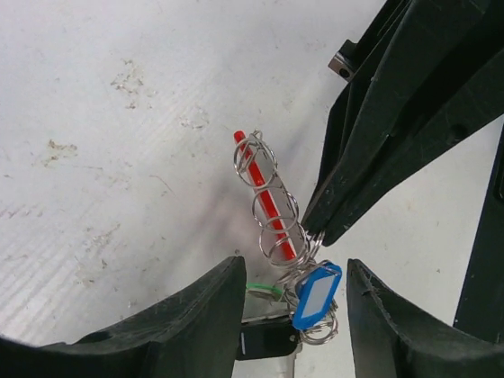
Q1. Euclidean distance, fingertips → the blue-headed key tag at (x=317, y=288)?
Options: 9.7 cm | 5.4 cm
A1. 5.4 cm

